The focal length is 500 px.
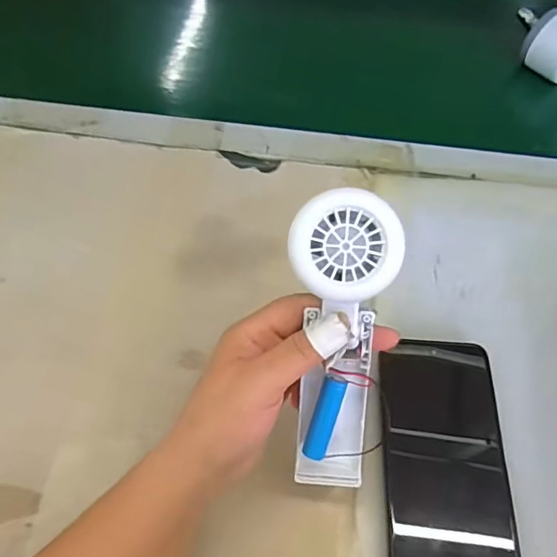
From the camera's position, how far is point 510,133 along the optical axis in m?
0.600

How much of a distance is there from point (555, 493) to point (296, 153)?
1.122 feet

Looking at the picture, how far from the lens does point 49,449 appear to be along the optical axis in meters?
0.344

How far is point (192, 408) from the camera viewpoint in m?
0.259

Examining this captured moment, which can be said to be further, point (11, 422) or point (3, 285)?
point (3, 285)

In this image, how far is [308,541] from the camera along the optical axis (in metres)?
0.305

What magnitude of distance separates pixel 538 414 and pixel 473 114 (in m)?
0.401

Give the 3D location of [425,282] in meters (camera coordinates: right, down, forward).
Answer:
(0.119, 0.003, 0.403)

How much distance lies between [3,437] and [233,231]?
0.738 feet

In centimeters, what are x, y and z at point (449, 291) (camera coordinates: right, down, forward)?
(13.7, 1.1, 40.0)

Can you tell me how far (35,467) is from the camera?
339 mm

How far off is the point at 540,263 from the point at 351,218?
0.800 feet

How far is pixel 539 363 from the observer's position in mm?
362

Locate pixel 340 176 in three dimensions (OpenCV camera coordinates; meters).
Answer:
(0.058, -0.094, 0.462)

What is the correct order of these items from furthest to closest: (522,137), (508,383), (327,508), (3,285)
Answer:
(522,137)
(3,285)
(508,383)
(327,508)

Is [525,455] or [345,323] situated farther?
[525,455]

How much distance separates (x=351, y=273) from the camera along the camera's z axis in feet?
0.808

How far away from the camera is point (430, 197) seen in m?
0.443

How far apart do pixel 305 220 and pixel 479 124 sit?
462mm

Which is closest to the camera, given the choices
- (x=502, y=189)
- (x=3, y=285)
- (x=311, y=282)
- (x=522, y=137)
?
(x=311, y=282)

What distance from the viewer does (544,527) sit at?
30.7cm

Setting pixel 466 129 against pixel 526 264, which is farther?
pixel 466 129

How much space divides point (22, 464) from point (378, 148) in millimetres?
392
